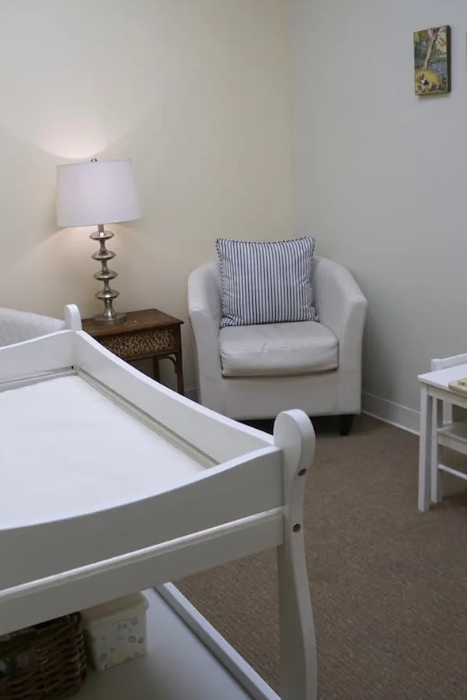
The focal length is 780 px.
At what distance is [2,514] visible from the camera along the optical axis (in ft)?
4.26

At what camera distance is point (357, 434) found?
3.68 metres

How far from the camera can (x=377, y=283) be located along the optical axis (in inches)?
148

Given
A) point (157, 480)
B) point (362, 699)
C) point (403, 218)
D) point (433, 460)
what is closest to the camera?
point (157, 480)

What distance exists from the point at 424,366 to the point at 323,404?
1.62ft

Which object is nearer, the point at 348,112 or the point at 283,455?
the point at 283,455

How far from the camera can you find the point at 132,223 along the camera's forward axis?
395cm

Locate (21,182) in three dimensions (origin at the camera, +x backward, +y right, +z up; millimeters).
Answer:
(-3684, -996, 787)

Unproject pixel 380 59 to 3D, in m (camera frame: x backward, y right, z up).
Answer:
(-3.49, 0.66, 1.29)

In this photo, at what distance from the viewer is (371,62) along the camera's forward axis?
3.55 m

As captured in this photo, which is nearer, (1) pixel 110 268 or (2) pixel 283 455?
(2) pixel 283 455

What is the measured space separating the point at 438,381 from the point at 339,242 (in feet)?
4.83

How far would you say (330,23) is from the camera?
12.4 ft

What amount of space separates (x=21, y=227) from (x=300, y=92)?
1.62m

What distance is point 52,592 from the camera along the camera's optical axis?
1075 mm

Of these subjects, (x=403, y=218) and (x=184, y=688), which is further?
(x=403, y=218)

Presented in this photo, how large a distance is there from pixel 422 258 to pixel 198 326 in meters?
1.03

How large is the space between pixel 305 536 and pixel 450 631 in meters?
0.72

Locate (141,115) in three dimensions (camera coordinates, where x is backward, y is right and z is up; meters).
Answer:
(-3.90, -0.46, 1.17)

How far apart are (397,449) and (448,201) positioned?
1.09m

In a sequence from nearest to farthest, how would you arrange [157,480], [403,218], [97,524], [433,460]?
[97,524], [157,480], [433,460], [403,218]

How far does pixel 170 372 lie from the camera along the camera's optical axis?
4197 millimetres

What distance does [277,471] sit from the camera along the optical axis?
123cm
